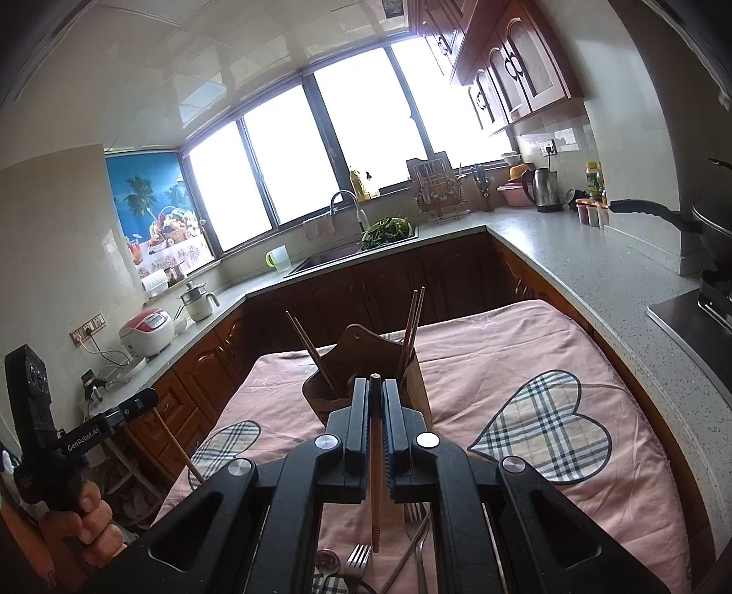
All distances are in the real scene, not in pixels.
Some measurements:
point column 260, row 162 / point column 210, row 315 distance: 4.4 ft
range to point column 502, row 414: 1.2 ft
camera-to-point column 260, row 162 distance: 6.4 ft
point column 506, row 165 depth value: 5.1 ft
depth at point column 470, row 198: 5.0 ft
